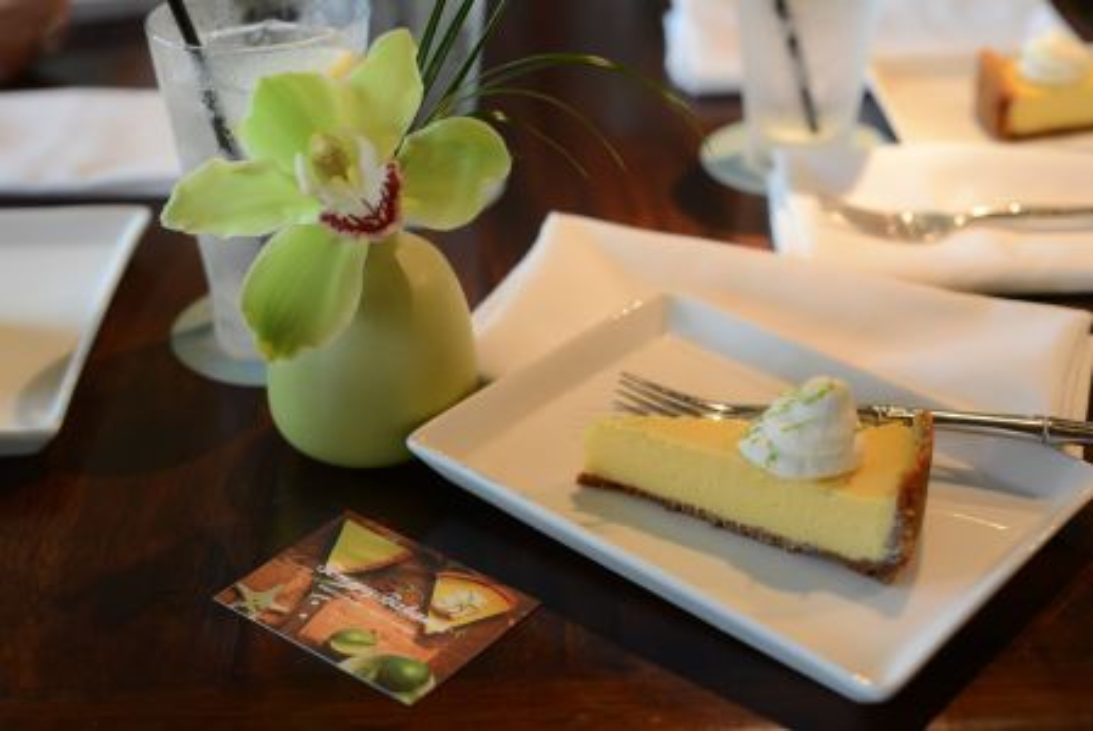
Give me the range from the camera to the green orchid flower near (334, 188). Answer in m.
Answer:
Maybe 0.607 metres.
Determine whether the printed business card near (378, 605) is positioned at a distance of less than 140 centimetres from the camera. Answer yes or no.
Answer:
yes
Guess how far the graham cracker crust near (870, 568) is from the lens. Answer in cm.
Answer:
Roughly 60.6 centimetres.
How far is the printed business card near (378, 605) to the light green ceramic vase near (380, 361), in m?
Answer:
It's about 0.083 metres.
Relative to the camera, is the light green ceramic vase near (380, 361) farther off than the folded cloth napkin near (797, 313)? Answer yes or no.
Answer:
no
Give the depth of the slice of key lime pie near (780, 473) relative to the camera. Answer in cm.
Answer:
It's roughly 61.4 centimetres from the lens.
